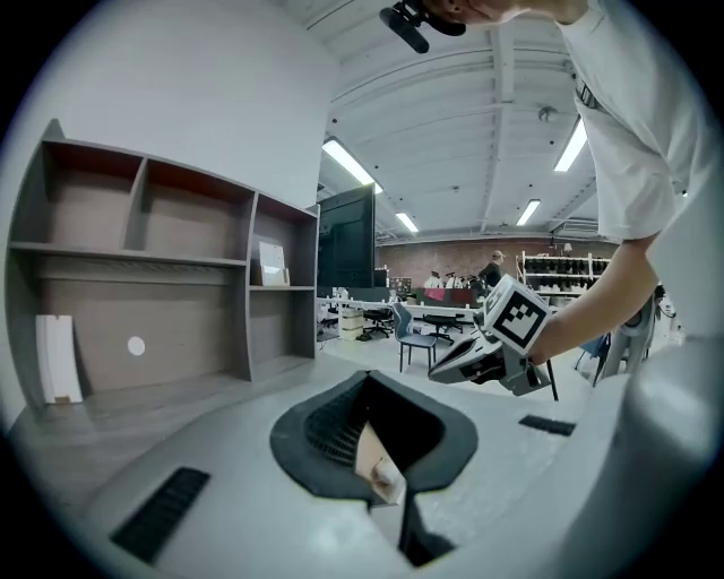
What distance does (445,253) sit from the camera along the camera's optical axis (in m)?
4.595

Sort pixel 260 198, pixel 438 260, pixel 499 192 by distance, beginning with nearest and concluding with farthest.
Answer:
1. pixel 260 198
2. pixel 499 192
3. pixel 438 260

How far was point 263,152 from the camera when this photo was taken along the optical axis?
0.511 metres

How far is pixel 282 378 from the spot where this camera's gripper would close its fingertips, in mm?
497

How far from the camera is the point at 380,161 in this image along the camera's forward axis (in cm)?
230.0

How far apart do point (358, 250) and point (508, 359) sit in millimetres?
1027

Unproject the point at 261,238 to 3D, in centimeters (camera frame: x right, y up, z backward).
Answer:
(-38.2, 18.4, -57.0)

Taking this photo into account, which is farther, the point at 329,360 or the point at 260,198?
the point at 329,360

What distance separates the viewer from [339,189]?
3111 millimetres

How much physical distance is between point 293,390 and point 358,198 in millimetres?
1147

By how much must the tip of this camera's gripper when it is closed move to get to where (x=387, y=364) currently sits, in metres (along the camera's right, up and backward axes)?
(0.306, -1.013, -2.118)

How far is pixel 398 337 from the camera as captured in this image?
1942 mm

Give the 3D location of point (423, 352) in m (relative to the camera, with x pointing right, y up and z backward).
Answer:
(0.978, -1.080, -2.662)

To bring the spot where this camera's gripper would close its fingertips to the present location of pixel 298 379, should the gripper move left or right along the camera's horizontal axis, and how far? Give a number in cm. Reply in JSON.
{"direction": "left", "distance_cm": 21.2}

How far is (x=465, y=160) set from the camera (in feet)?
6.698

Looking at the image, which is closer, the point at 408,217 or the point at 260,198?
the point at 260,198

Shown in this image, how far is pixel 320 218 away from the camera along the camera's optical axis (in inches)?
49.76

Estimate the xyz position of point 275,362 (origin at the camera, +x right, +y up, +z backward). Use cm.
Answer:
(-33.0, -27.9, -56.5)

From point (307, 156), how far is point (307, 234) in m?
0.437

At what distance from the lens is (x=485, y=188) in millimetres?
2631

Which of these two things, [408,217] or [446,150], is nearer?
[446,150]

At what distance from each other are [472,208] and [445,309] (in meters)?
2.933

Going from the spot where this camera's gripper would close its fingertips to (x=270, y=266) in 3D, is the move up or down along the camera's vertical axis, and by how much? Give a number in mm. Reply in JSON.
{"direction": "up", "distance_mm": 122}

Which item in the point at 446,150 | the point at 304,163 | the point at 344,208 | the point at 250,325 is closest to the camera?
the point at 250,325

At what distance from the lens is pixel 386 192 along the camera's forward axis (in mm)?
3241

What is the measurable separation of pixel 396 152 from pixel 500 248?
398.6 cm

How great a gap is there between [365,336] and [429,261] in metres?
2.872
